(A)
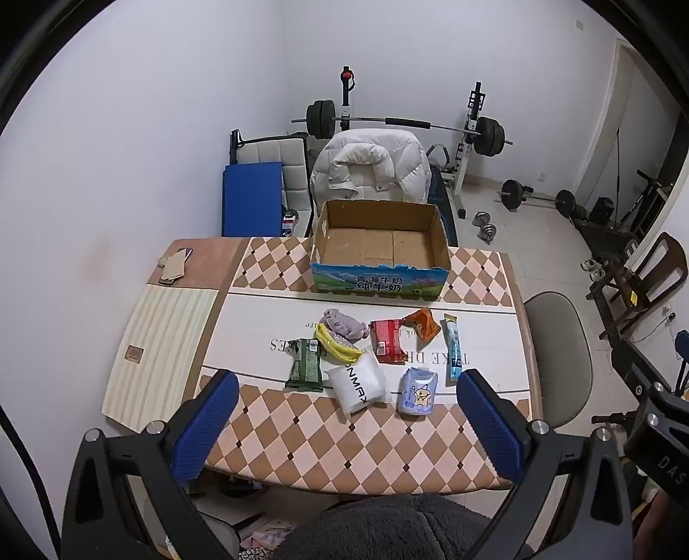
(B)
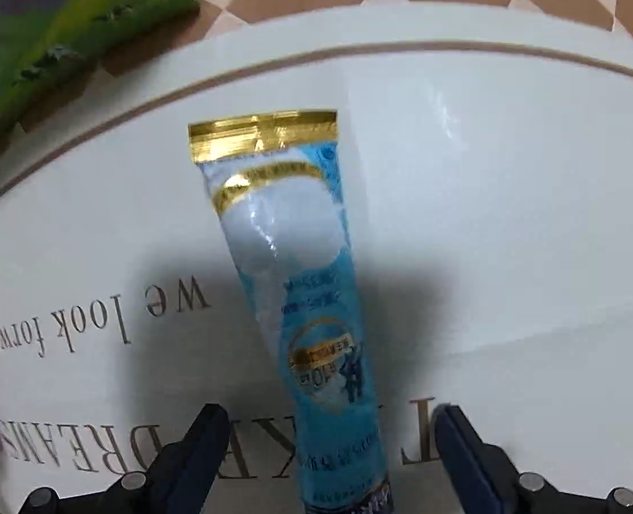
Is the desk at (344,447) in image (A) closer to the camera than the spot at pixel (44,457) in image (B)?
No
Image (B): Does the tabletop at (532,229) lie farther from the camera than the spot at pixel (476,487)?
Yes
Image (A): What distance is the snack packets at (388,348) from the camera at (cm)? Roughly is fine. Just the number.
57
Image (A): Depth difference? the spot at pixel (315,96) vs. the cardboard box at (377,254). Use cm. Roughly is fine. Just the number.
96
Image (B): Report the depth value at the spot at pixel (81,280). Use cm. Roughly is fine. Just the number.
12
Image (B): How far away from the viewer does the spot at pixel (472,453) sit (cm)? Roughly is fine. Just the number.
8
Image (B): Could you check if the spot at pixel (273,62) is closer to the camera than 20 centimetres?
Yes
